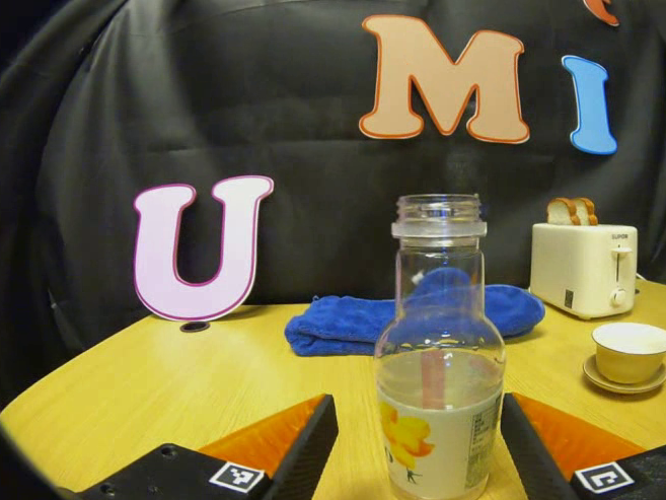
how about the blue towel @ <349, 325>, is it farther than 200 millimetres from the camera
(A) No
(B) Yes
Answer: B
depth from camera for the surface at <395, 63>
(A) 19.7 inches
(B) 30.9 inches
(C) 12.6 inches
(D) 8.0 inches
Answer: A
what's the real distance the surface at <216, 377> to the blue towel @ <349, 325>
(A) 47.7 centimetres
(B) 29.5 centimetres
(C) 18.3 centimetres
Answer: C
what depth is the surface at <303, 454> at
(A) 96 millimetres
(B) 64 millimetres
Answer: A
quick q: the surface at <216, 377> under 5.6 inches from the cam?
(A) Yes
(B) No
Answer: B
